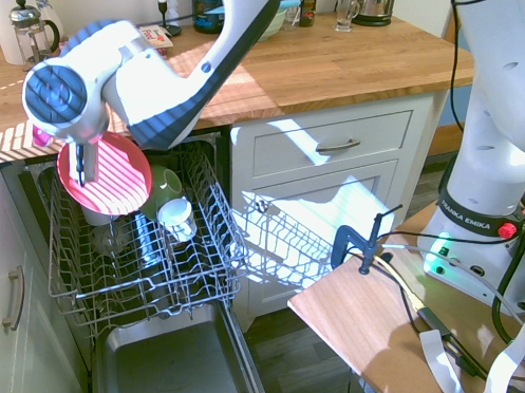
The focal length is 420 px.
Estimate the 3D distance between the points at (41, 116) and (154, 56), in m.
0.158
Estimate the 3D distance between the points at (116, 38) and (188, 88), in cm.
10.5
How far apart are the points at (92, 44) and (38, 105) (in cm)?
9.7
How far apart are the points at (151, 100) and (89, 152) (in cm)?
18.1
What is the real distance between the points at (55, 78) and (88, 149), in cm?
19.0
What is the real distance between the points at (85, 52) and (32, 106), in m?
0.087
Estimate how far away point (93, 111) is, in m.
0.498
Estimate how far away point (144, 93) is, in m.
0.512
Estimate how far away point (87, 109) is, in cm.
47.8
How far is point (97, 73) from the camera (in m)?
0.484
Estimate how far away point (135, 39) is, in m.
0.519
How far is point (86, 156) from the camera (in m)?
0.636
